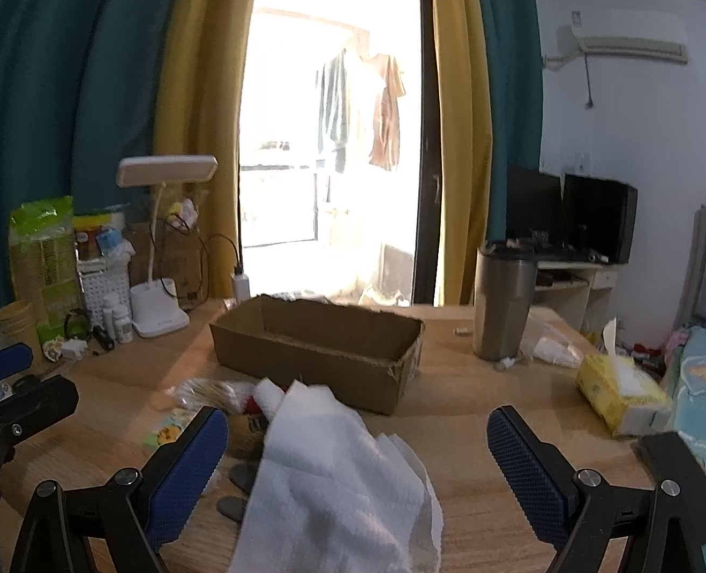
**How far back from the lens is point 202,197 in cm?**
Roughly 65.4 centimeters.

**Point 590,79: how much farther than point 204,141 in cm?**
About 75.4 centimeters further away.

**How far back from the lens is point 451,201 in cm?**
That's 105.0 centimeters.

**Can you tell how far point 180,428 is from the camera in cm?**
About 26.5 centimeters from the camera.

